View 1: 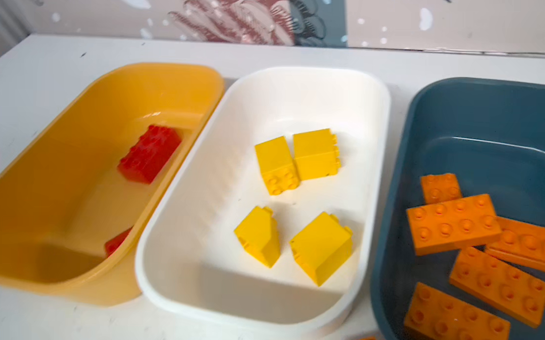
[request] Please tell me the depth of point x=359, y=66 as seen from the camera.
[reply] 436 mm.
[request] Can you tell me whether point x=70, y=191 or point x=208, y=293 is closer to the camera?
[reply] Point x=208, y=293.
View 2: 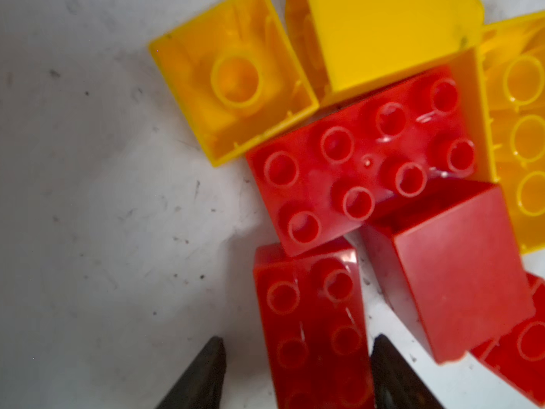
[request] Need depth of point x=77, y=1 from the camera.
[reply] 83 mm.
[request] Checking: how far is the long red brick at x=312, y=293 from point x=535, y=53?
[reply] 95 mm.
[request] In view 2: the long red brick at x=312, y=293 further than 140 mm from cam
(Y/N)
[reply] N.
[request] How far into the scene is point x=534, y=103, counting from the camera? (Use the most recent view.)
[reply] 72 mm.
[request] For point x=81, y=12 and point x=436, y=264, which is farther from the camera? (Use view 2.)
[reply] Point x=81, y=12.
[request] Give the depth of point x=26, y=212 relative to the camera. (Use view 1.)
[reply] 353 mm.
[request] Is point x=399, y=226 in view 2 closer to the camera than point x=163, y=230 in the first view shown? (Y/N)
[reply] Y.
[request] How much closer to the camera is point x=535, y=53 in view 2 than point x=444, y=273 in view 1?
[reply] 173 mm.
